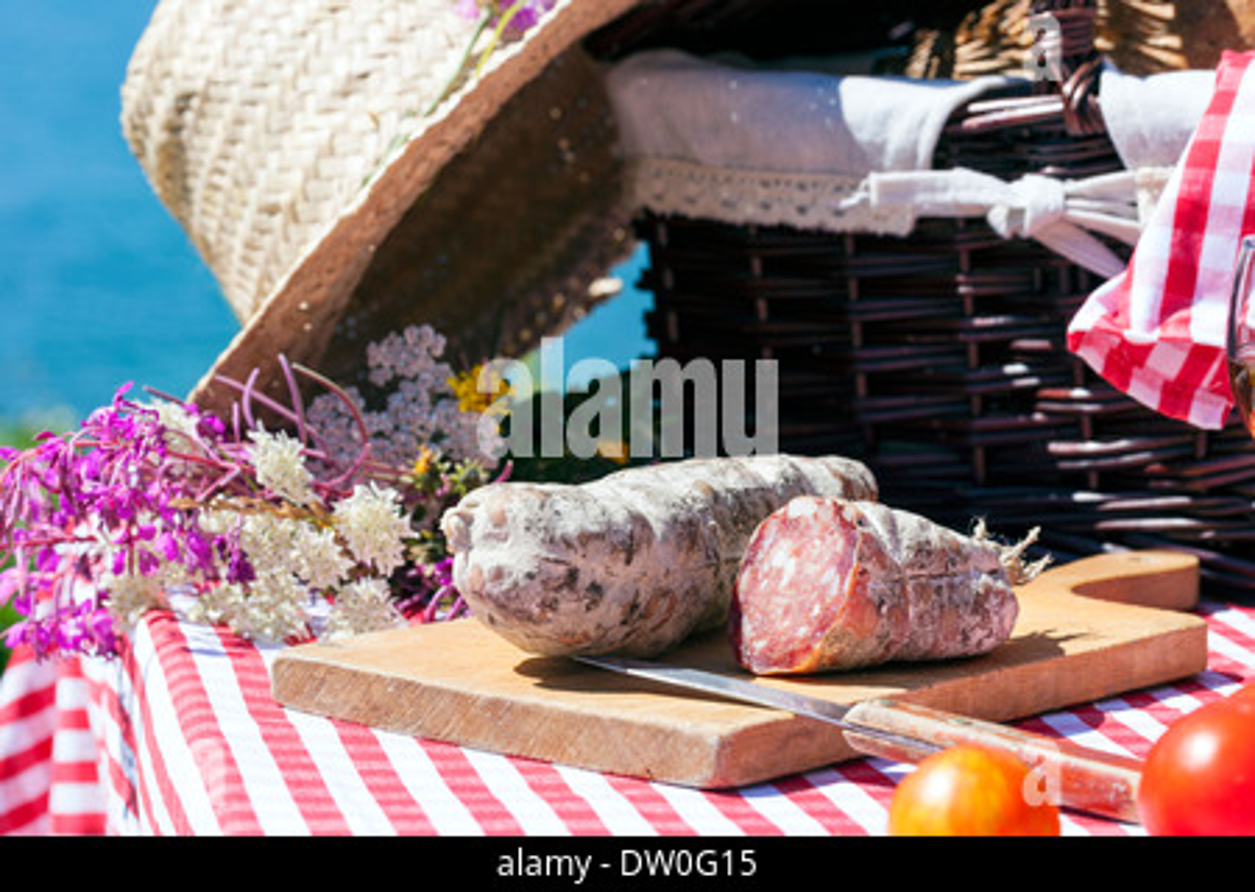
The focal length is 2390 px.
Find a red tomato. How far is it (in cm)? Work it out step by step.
Pixel: (971, 798)
Endpoints: (893, 795), (1058, 809)
Size in the image = √((1058 − 893)² + (809 − 795)²) = 166 px
Real size ≈ 4.9 cm
Depth = focal length × real size / size in the image = 2390 × 4.9 / 166 = 70.5 cm
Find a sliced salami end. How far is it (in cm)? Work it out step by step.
Pixel: (810, 592)
Endpoints: (787, 673), (835, 500)
Size in the image = √((835 − 787)² + (673 − 500)²) = 180 px
Real size ≈ 6.6 cm
Depth = focal length × real size / size in the image = 2390 × 6.6 / 180 = 87.6 cm
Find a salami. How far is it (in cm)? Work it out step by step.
Pixel: (626, 550)
Endpoints: (458, 589), (871, 483)
Size in the image = √((871 − 458)² + (589 − 483)²) = 426 px
Real size ≈ 15.8 cm
Depth = focal length × real size / size in the image = 2390 × 15.8 / 426 = 88.6 cm
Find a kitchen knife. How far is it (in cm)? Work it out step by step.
Pixel: (930, 734)
Endpoints: (584, 656), (1136, 790)
Size in the image = √((1136 − 584)² + (790 − 656)²) = 568 px
Real size ≈ 18.3 cm
Depth = focal length × real size / size in the image = 2390 × 18.3 / 568 = 77.0 cm
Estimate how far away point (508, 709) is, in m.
0.870
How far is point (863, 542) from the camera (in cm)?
86.5
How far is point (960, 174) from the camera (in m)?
1.092
